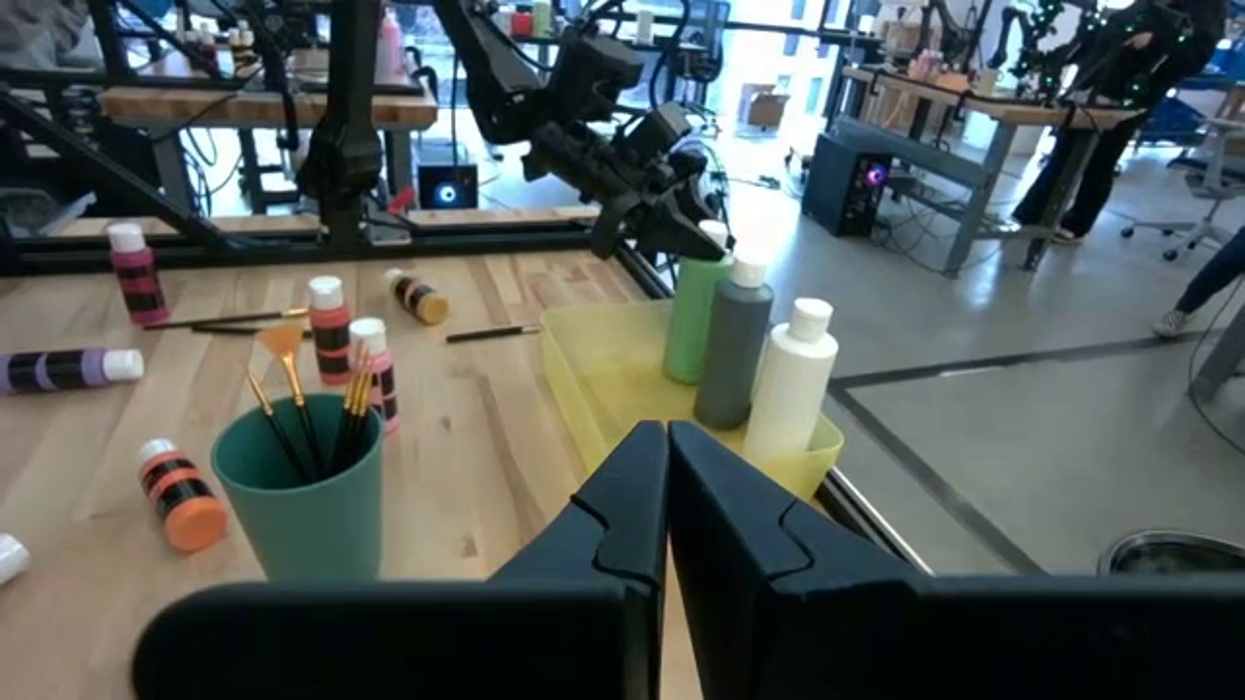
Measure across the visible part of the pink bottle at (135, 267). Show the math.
True size: about 9.9 cm
Opposite edges: (121, 225), (153, 321)
Size in pixels = sqrt((153 - 121)^2 + (321 - 225)^2) = 101 px
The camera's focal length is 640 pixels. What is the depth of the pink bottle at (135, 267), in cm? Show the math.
Distance from the camera = focal length * true size / size in pixels = 640 * 9.9 / 101 = 62.7 cm
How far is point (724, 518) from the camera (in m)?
0.070
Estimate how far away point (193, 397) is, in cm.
55.5
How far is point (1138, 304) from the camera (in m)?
3.096
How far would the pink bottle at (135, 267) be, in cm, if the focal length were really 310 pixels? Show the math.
Distance from the camera = focal length * true size / size in pixels = 310 * 9.9 / 101 = 30.4 cm
